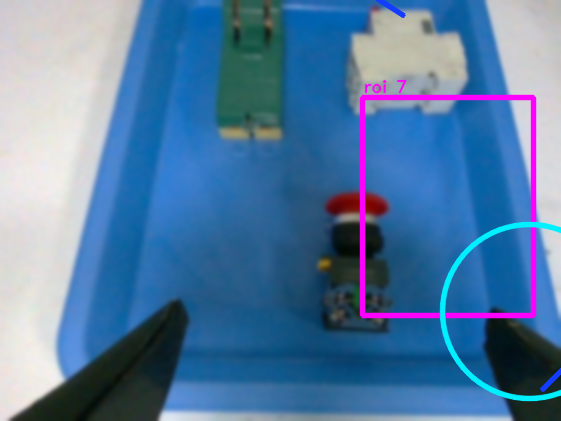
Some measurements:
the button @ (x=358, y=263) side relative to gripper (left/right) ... right
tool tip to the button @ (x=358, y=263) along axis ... 8.8 centimetres
